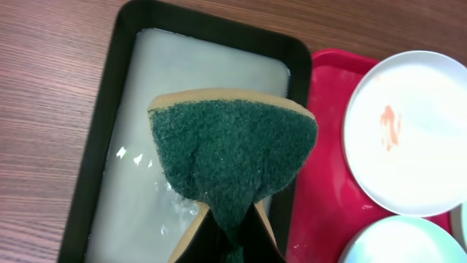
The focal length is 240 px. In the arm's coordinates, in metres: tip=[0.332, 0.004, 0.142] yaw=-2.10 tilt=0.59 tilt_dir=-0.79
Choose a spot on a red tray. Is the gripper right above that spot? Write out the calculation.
Red tray: at (334, 209)
Going straight down, the gripper lands at: (231, 216)
Gap right in the image ≈ 0.145 m
Gap up in the image ≈ -0.034 m (measured parallel to the ground, though from here the point appears above the landing spot)
Image right, in the arm's axes = (cos(yaw), sin(yaw)) = (cos(-2.10), sin(-2.10)) = (-0.505, -0.863)
Image up, in the arm's axes = (-sin(yaw), cos(yaw)) = (0.863, -0.505)
Move = gap right × image right + gap up × image up = 0.145 × (-0.505, -0.863) + (-0.034) × (0.863, -0.505) = (-0.103, -0.108) m
Target = tip + move = (0.332, 0.004) + (-0.103, -0.108) = (0.229, -0.104) m
Length of the move = √((-0.103)² + (-0.108)²) = 0.149 m
Lined up (within 0.02 m)? 0.149 ≥ 0.02, so no
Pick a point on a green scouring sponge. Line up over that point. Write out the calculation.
Green scouring sponge: at (234, 134)
Going straight down, the gripper lands at: (231, 216)
Gap right in the image ≈ -0.003 m
Gap up in the image ≈ 0.031 m
Image right, in the arm's axes = (cos(yaw), sin(yaw)) = (cos(-2.10), sin(-2.10)) = (-0.505, -0.863)
Image up, in the arm's axes = (-sin(yaw), cos(yaw)) = (0.863, -0.505)
Move = gap right × image right + gap up × image up = -0.003 × (-0.505, -0.863) + 0.031 × (0.863, -0.505) = (0.028, -0.013) m
Target = tip + move = (0.332, 0.004) + (0.028, -0.013) = (0.360, -0.009) m
Length of the move = √(0.028² + (-0.013)²) = 0.031 m
Lined up before the move (within 0.02 m)? 0.031 ≥ 0.02, so no
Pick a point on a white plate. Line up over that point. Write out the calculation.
White plate: at (406, 119)
Going straight down, the gripper lands at: (231, 216)
Gap right in the image ≈ 0.243 m
Gap up in the image ≈ 0.072 m
Image right, in the arm's axes = (cos(yaw), sin(yaw)) = (cos(-2.10), sin(-2.10)) = (-0.505, -0.863)
Image up, in the arm's axes = (-sin(yaw), cos(yaw)) = (0.863, -0.505)
Move = gap right × image right + gap up × image up = 0.243 × (-0.505, -0.863) + 0.072 × (0.863, -0.505) = (-0.061, -0.246) m
Target = tip + move = (0.332, 0.004) + (-0.061, -0.246) = (0.271, -0.242) m
Length of the move = √((-0.061)² + (-0.246)²) = 0.253 m
Lined up before the move (within 0.02 m)? 0.253 ≥ 0.02, so no
